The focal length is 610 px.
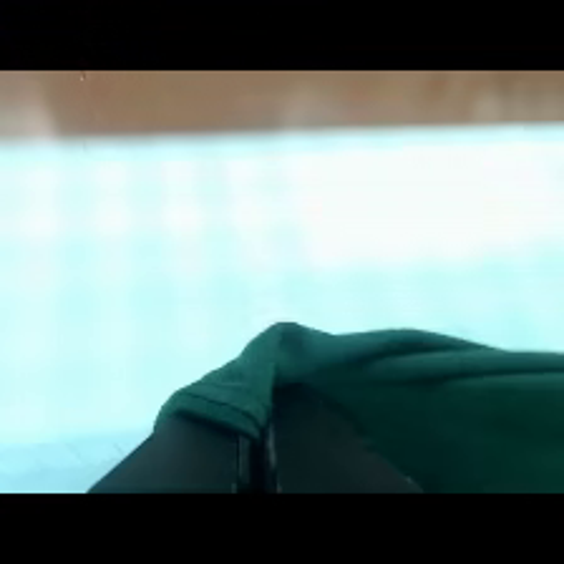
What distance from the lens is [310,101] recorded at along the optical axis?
658mm
